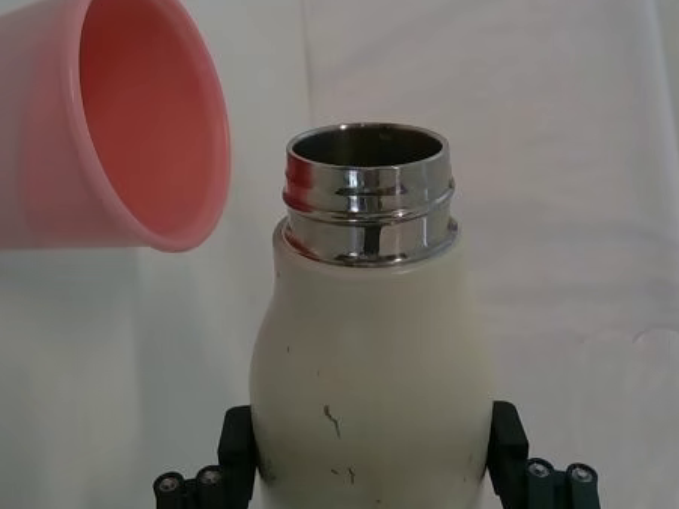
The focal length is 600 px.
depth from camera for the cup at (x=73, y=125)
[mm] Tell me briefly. 111 mm or so.
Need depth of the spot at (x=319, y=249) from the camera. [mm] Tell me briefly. Approximately 131 mm.
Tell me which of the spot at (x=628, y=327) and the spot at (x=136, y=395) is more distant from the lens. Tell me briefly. Farther: the spot at (x=628, y=327)
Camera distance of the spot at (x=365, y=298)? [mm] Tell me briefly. Somewhere near 129 mm.
